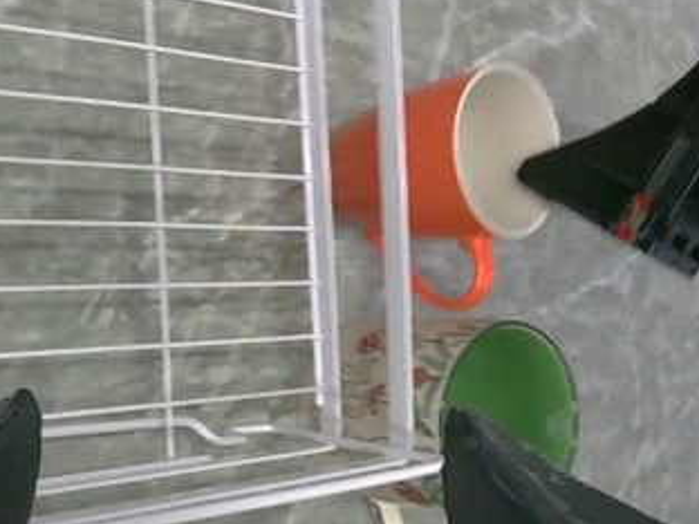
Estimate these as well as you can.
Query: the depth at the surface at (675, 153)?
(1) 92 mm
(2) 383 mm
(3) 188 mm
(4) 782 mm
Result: 2
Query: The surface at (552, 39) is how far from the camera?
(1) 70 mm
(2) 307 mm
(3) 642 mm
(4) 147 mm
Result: 3
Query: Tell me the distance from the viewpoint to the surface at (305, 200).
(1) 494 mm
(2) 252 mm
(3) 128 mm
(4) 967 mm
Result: 1
